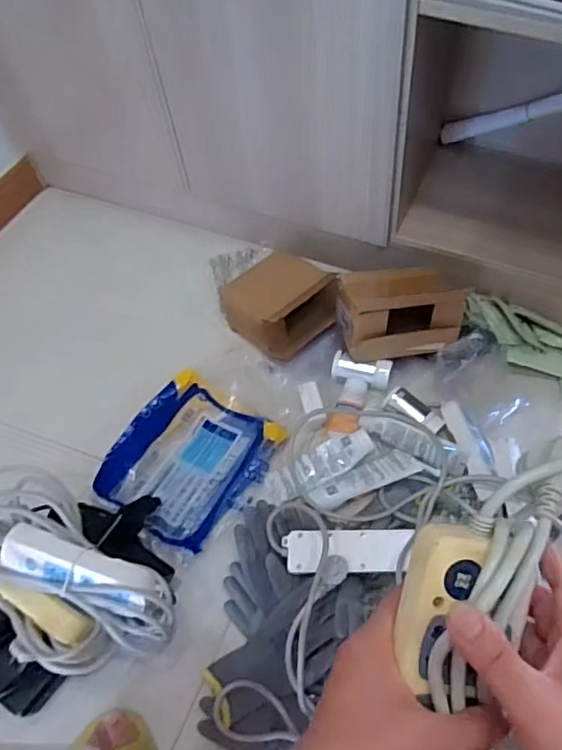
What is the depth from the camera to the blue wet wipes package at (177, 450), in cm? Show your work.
Opposite edges: (241, 411), (153, 536)
Actual size across the line of sight ~ 22.5 cm
Size in the image = sqrt((241 - 153)**2 + (536 - 411)**2) = 153 px
Focal length ~ 580 px
Distance from the camera = focal length * actual size / size in the image = 580 * 22.5 / 153 = 85.3 cm
